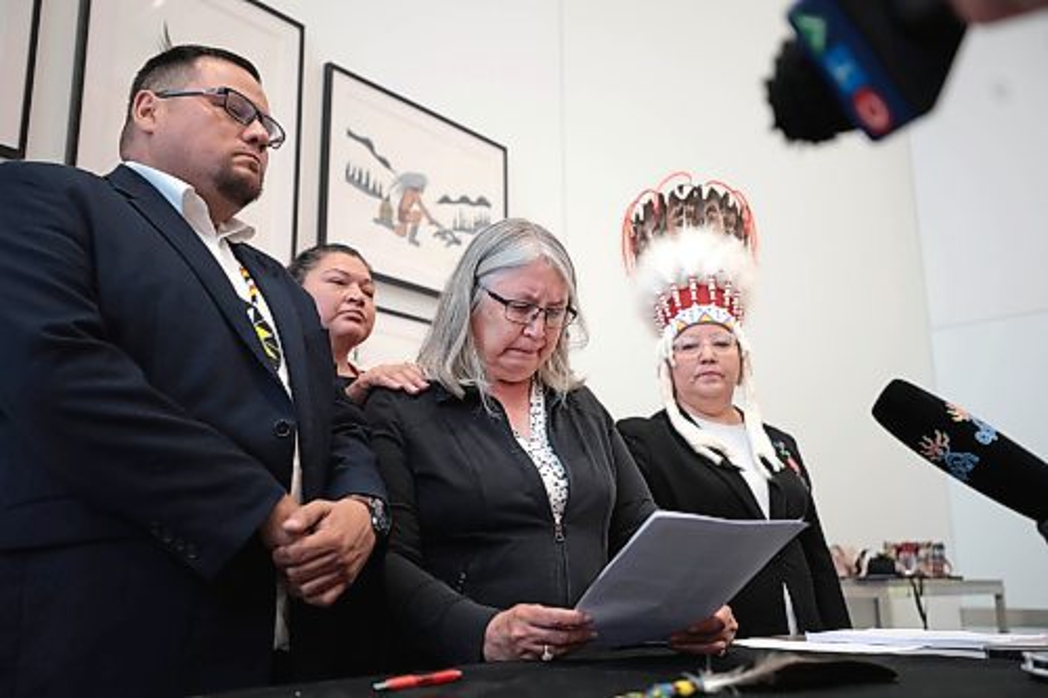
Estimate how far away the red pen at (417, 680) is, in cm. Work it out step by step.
Edge pixels: (372, 686), (463, 674)
Real size across the view: about 8.2 cm
Size in the image = sqrt((463 - 372)^2 + (686 - 674)^2) = 92 px
Focal length: about 980 px
Depth = focal length * real size / size in the image = 980 * 8.2 / 92 = 87.3 cm
